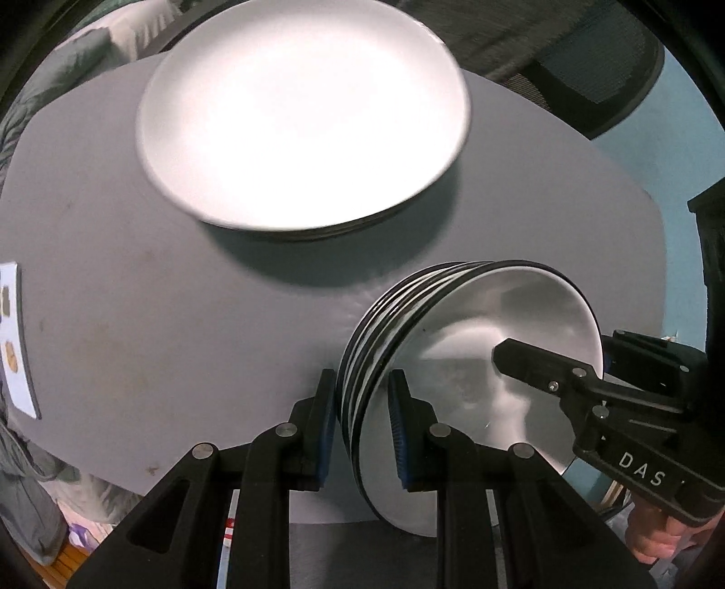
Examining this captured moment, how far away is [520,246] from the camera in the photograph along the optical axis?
192 millimetres

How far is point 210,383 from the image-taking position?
0.160 m

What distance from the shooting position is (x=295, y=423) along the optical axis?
84 mm

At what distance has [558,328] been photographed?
0.386ft

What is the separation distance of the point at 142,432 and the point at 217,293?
136mm

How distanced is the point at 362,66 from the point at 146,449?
32.6 cm

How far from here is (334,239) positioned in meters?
0.166

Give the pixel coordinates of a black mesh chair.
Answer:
[594, 68]

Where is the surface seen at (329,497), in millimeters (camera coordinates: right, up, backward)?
(-25, -150, -180)

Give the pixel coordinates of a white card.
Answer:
(16, 335)

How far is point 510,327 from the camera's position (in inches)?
5.27

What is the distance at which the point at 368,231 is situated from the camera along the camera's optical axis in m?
0.169

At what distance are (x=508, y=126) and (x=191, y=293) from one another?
0.280 metres

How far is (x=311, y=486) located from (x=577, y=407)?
0.090m

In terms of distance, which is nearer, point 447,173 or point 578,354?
point 578,354

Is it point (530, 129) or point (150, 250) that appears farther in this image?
point (530, 129)

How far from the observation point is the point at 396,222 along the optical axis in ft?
0.564

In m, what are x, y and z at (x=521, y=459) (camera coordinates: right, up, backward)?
(0.046, -0.044, -0.062)

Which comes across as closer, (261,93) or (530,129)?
(261,93)
